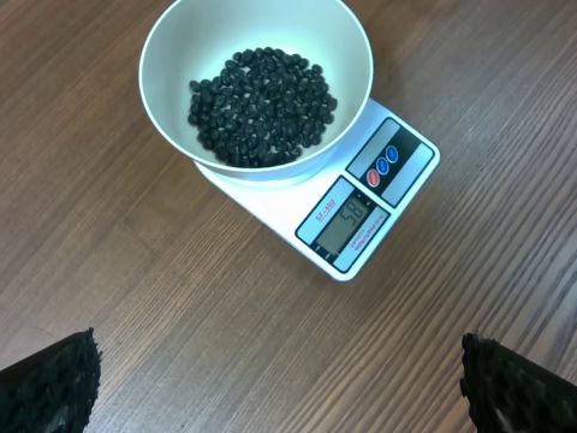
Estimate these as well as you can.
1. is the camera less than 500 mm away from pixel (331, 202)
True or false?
true
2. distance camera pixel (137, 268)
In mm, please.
In camera coordinates, pixel (137, 268) has a depth of 345 mm.
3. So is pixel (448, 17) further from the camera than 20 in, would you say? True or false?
false
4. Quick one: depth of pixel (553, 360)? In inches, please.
The depth of pixel (553, 360) is 12.6 in.
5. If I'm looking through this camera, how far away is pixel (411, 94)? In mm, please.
The camera sees pixel (411, 94) at a depth of 387 mm.
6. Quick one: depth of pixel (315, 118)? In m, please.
Looking through the camera, pixel (315, 118) is about 0.326 m away.
